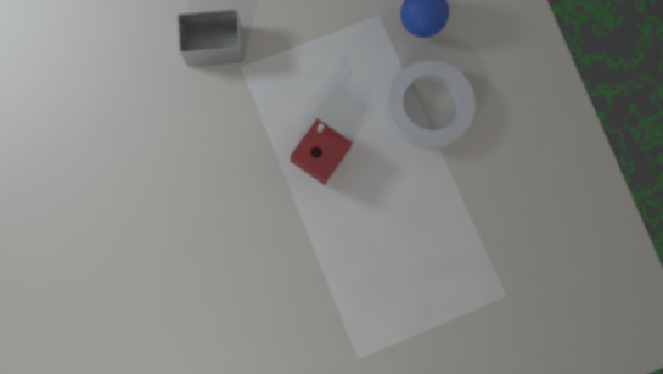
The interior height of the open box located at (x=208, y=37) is 51mm.
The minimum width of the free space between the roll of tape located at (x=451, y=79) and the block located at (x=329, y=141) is 64mm.
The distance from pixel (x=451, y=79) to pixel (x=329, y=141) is 189mm.
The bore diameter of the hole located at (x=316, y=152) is 16mm.
